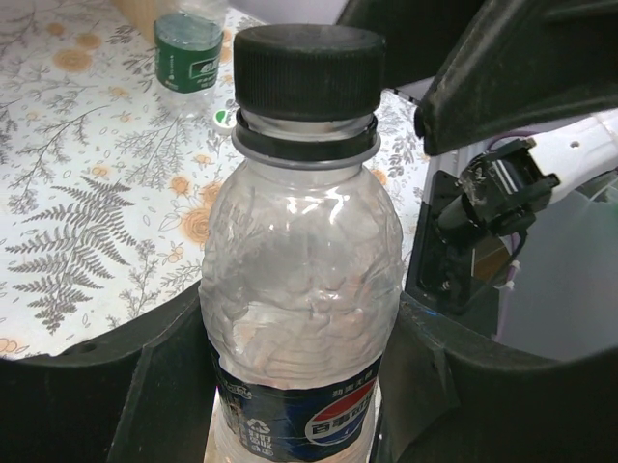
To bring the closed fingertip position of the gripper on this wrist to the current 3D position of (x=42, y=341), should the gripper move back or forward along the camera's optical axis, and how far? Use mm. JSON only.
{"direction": "forward", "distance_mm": 156}

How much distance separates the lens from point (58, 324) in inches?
12.36

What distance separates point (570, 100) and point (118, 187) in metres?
0.390

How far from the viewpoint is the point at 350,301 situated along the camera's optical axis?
8.3 cm

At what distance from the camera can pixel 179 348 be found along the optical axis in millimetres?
88

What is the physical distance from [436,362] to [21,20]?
1.941 ft

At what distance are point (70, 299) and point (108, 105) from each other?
0.231m

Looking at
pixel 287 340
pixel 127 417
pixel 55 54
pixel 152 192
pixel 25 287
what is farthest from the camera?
pixel 55 54

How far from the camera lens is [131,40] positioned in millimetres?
488

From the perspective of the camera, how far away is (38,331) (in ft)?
1.007

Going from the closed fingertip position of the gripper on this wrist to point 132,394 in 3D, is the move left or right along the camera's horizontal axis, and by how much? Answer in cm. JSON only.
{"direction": "left", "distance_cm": 2.8}

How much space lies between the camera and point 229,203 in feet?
0.282

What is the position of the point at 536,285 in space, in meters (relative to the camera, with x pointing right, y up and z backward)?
(0.323, -0.069, -0.516)

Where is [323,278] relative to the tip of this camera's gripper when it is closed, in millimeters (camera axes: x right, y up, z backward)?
(6, 9, 70)

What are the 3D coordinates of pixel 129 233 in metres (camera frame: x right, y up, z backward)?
(-0.168, 0.001, -0.370)

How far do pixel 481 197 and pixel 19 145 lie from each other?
47.8 centimetres

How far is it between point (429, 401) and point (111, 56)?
0.536 m

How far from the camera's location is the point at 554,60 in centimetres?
8.6

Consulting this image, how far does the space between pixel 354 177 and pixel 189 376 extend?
64mm

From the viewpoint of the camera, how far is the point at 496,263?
0.497 m

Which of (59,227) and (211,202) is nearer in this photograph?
(59,227)

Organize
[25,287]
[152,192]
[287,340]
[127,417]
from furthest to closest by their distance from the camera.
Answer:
[152,192]
[25,287]
[287,340]
[127,417]

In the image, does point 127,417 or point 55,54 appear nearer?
point 127,417

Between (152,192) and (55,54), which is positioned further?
(55,54)

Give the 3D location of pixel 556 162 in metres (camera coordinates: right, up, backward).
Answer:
(0.250, 0.071, -0.366)

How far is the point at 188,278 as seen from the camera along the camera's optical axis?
368mm

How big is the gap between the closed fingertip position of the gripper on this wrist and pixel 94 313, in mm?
257
